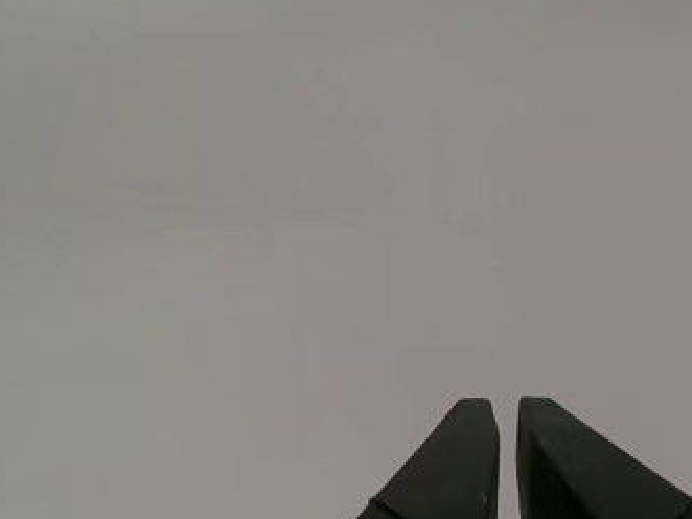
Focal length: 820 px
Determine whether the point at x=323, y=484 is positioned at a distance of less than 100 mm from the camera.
no
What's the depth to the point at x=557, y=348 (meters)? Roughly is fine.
approximately 0.29 m
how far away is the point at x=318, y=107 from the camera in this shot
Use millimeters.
approximately 328 mm
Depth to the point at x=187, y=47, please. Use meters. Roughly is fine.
approximately 0.35 m
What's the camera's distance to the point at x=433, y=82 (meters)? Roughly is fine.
approximately 0.32 m
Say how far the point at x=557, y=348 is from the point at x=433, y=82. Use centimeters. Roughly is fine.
approximately 11 cm
